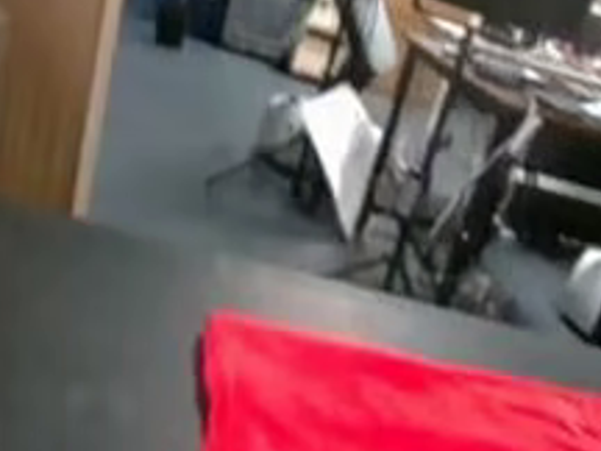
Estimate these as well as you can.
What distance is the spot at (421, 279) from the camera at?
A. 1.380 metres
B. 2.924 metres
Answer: B. 2.924 metres
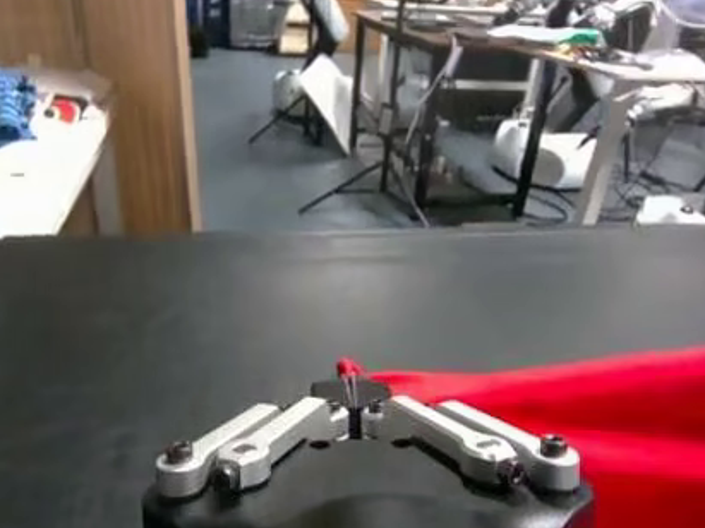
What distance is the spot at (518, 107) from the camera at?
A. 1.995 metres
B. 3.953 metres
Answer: B. 3.953 metres
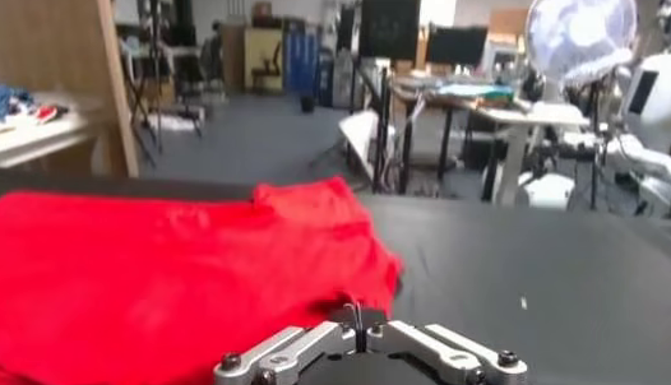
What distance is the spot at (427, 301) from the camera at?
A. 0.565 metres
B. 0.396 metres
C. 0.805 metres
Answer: B. 0.396 metres
